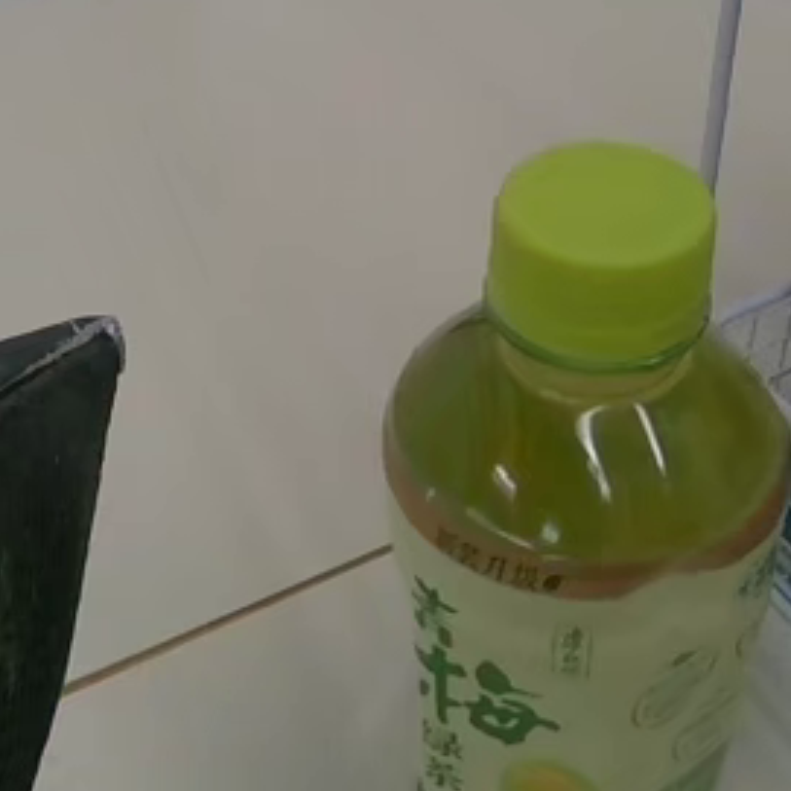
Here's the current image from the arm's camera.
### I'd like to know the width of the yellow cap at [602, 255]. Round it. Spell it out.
one inch

